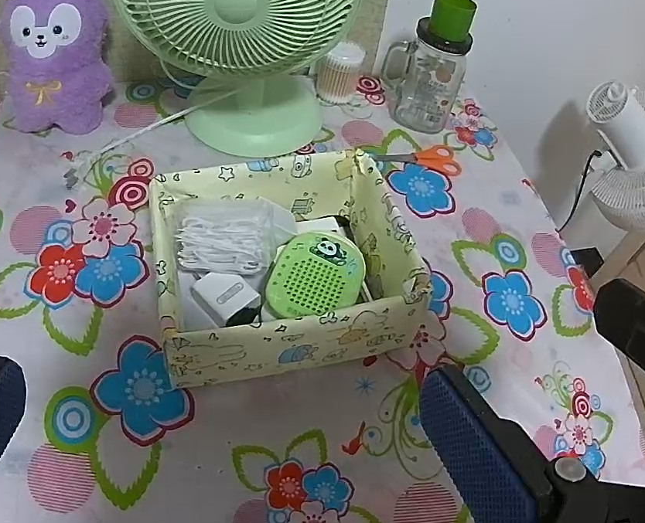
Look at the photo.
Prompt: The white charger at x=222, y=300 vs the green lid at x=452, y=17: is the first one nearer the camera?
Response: yes

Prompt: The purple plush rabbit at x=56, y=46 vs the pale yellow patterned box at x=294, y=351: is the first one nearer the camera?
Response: no

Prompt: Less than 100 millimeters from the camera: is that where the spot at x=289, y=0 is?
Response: no

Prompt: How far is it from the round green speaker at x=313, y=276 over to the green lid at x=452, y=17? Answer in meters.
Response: ~0.343 meters

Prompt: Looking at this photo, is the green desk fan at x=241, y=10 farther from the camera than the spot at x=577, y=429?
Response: no

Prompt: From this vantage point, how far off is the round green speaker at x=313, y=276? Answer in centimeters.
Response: ~39.5 centimeters

